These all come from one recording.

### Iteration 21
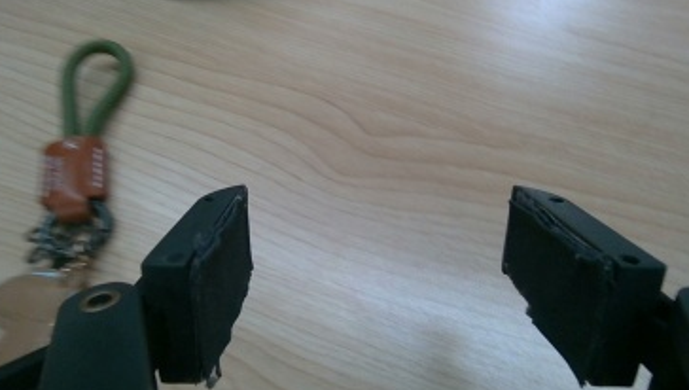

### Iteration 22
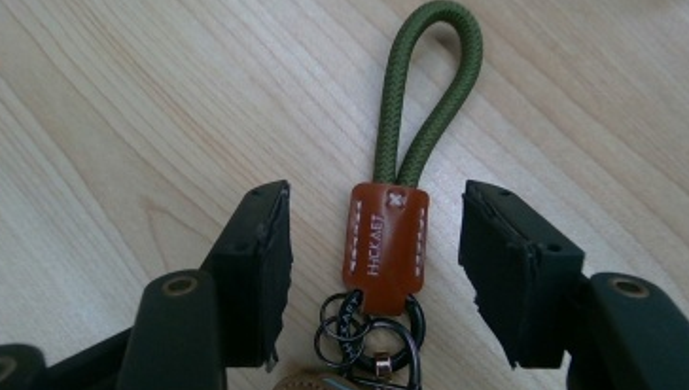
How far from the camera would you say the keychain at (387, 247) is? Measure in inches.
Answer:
The depth at the keychain at (387, 247) is 4.9 inches.
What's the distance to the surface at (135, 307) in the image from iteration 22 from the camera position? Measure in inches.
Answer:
Seen from the camera, the surface at (135, 307) in the image from iteration 22 lies at a depth of 5.3 inches.
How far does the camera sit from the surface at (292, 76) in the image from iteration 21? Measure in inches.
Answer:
From the lens, the surface at (292, 76) in the image from iteration 21 is about 8.3 inches away.
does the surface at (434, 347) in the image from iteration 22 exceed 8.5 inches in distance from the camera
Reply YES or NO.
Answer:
NO
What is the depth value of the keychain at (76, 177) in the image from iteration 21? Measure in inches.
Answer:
The picture puts the keychain at (76, 177) in the image from iteration 21 at a depth of 6.8 inches.
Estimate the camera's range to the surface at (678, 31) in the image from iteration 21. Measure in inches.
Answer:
Relative to the camera, the surface at (678, 31) in the image from iteration 21 sits at a depth of 8.5 inches.
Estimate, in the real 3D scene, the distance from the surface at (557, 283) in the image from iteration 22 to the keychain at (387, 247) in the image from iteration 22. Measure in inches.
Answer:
The 3D distance between the surface at (557, 283) in the image from iteration 22 and the keychain at (387, 247) in the image from iteration 22 comes to 2.3 inches.
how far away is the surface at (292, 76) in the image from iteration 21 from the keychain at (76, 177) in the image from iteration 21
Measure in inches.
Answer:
The 3D distance between the keychain at (76, 177) in the image from iteration 21 and the surface at (292, 76) in the image from iteration 21 comes to 4.3 inches.
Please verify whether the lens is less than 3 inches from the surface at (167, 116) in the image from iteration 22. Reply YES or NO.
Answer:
NO
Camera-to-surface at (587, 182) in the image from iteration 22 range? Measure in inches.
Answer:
The surface at (587, 182) in the image from iteration 22 has a depth from the camera of 5.5 inches.
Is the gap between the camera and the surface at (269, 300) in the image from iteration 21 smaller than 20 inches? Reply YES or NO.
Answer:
YES
